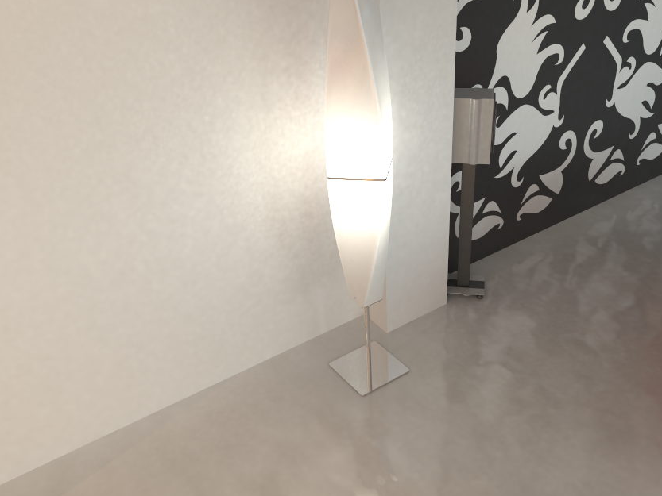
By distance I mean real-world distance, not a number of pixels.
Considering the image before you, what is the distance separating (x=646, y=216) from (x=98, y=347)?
3342 mm

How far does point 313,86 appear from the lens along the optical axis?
2934 mm

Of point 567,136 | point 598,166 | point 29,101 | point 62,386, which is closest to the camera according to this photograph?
point 29,101

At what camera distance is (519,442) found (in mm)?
2889

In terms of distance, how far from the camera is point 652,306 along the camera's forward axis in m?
3.60

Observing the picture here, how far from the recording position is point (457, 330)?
139 inches

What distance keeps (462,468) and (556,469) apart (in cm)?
37

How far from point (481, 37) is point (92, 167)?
6.23 feet

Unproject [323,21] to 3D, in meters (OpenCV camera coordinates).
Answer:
(-0.03, -0.91, 2.83)

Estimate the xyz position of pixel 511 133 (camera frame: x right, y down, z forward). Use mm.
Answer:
(969, -614, 3763)

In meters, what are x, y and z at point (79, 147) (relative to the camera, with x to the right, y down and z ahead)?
(-0.88, -0.35, 2.49)

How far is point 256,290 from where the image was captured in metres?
3.22

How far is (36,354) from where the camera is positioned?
273 cm

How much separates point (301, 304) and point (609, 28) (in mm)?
2287

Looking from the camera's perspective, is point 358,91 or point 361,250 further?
point 361,250

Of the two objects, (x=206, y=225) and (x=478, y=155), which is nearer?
(x=206, y=225)

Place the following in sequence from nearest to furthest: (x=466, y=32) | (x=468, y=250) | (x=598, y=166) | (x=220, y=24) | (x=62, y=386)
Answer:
(x=220, y=24) → (x=62, y=386) → (x=466, y=32) → (x=468, y=250) → (x=598, y=166)

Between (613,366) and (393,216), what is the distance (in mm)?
1245

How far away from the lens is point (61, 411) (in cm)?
290

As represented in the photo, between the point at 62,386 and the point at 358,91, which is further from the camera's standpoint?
the point at 62,386

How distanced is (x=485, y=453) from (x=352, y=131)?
1.41m

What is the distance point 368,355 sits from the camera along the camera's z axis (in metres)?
3.28

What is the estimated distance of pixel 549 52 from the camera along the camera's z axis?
12.0 feet
